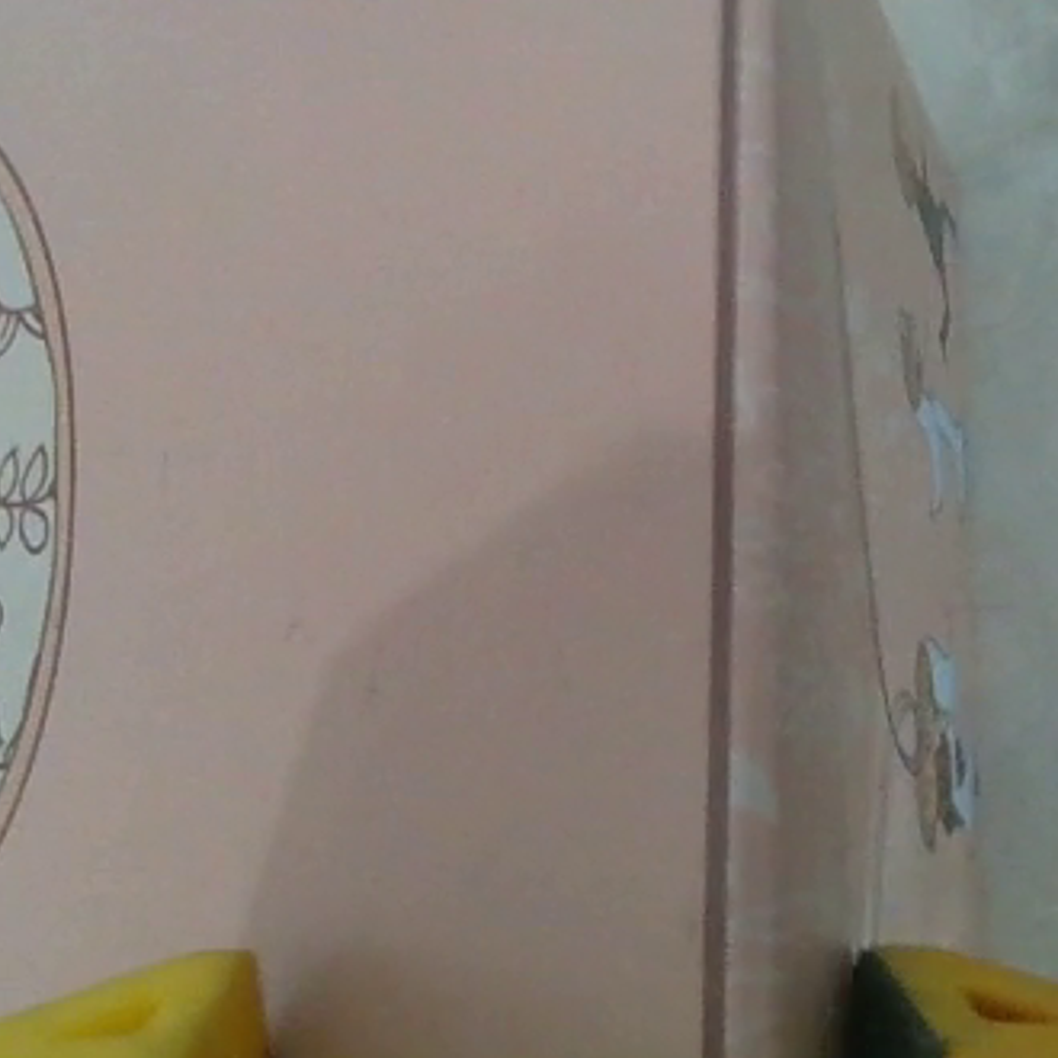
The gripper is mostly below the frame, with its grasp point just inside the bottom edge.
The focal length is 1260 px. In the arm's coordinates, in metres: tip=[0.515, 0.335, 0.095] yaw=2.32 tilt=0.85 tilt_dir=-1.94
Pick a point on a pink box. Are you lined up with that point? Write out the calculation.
Pink box: at (283, 379)
Spot straight below the gripper: (563, 1021)
Error right in the image ~ -0.021 m
Error up in the image ~ 0.052 m
Image right, in the arm's axes = (cos(yaw), sin(yaw)) = (cos(2.32), sin(2.32)) = (-0.681, 0.732)
Image up, in the arm's axes = (-sin(yaw), cos(yaw)) = (-0.732, -0.681)
Move = error right * image right + error up * image up = -0.021 * (-0.681, 0.732) + 0.052 * (-0.732, -0.681) = (-0.024, -0.051) m
Target = tip + move = (0.515, 0.335) + (-0.024, -0.051) = (0.491, 0.284) m
Distance to move = sqrt((-0.024)**2 + (-0.051)**2) = 0.056 m
Lined up (within 0.02 m)? 0.056 >= 0.02, so no
